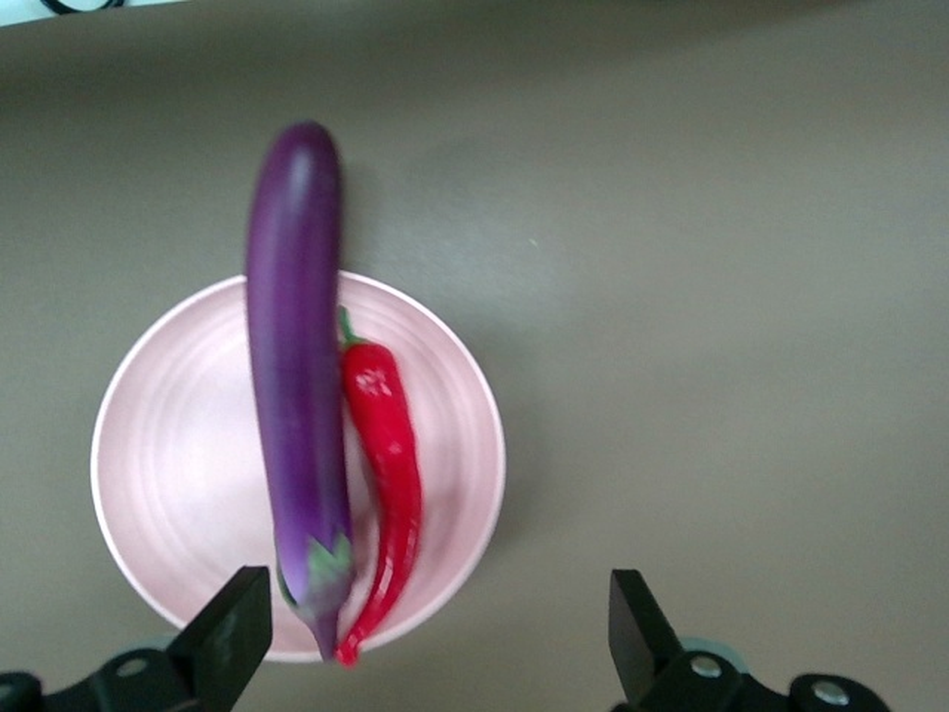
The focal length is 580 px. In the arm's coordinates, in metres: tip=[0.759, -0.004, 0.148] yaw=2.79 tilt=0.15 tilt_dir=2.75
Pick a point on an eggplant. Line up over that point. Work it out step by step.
Eggplant: at (298, 386)
Going straight down, the gripper lands at: (420, 455)
Error right in the picture: about -0.054 m
Error up in the picture: about 0.044 m
Picture right, in the arm's axes = (cos(yaw), sin(yaw)) = (cos(2.79), sin(2.79)) = (-0.939, 0.344)
Picture up, in the arm's axes = (-sin(yaw), cos(yaw)) = (-0.344, -0.939)
Move = error right * picture right + error up * picture up = -0.054 * (-0.939, 0.344) + 0.044 * (-0.344, -0.939) = (0.036, -0.060) m
Target = tip + move = (0.759, -0.004) + (0.036, -0.060) = (0.795, -0.064) m
Distance to move = sqrt(0.036^2 + (-0.060)^2) = 0.070 m
Lined up to begin with (within 0.02 m)? 0.070 >= 0.02, so no
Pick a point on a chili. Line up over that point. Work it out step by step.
Chili: at (387, 475)
Going straight down, the gripper lands at: (420, 455)
Error right in the picture: about -0.017 m
Error up in the picture: about -0.006 m
Picture right, in the arm's axes = (cos(yaw), sin(yaw)) = (cos(2.79), sin(2.79)) = (-0.939, 0.344)
Picture up, in the arm's axes = (-sin(yaw), cos(yaw)) = (-0.344, -0.939)
Move = error right * picture right + error up * picture up = -0.017 * (-0.939, 0.344) + (-0.006) * (-0.344, -0.939) = (0.018, 0.000) m
Target = tip + move = (0.759, -0.004) + (0.018, 0.000) = (0.777, -0.004) m
Distance to move = sqrt(0.018^2 + 0.000^2) = 0.018 m
Lined up to begin with (within 0.02 m)? 0.018 < 0.02, so yes
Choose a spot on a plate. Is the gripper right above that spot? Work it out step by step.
Plate: at (165, 462)
Going straight down, the gripper lands at: (420, 455)
Error right in the picture: about -0.127 m
Error up in the picture: about 0.004 m
Picture right, in the arm's axes = (cos(yaw), sin(yaw)) = (cos(2.79), sin(2.79)) = (-0.939, 0.344)
Picture up, in the arm's axes = (-sin(yaw), cos(yaw)) = (-0.344, -0.939)
Move = error right * picture right + error up * picture up = -0.127 * (-0.939, 0.344) + 0.004 * (-0.344, -0.939) = (0.118, -0.047) m
Target = tip + move = (0.759, -0.004) + (0.118, -0.047) = (0.877, -0.051) m
Distance to move = sqrt(0.118^2 + (-0.047)^2) = 0.127 m
Lined up (within 0.02 m)? 0.127 >= 0.02, so no
